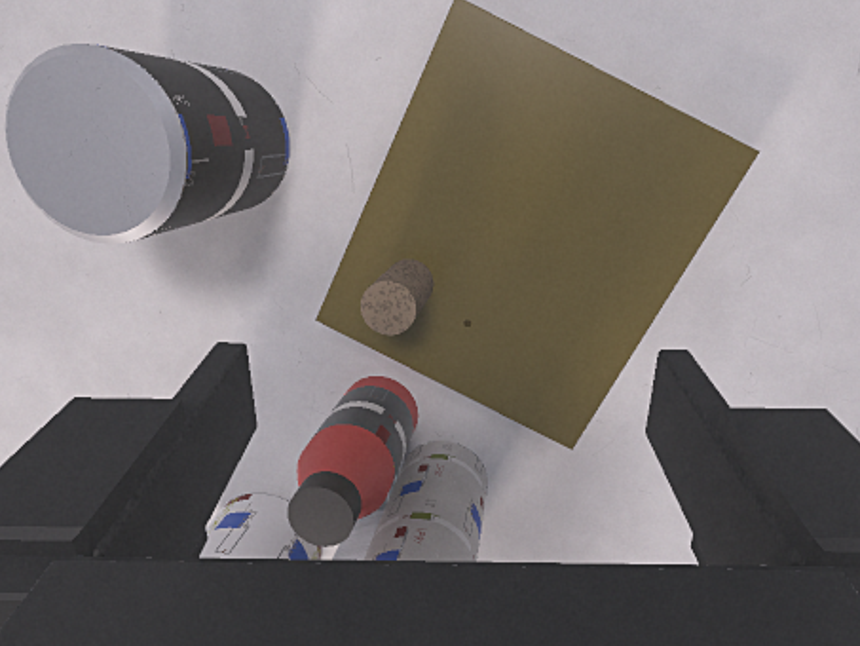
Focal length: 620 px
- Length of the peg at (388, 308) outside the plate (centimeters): 4.8
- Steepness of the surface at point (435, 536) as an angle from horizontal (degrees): 90
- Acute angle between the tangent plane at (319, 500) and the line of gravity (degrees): 90
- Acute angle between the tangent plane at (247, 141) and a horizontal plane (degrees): 90
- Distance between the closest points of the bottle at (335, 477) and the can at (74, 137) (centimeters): 11.4
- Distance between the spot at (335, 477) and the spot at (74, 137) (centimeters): 17.1
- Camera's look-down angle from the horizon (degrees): 70
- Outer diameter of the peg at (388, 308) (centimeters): 2.5
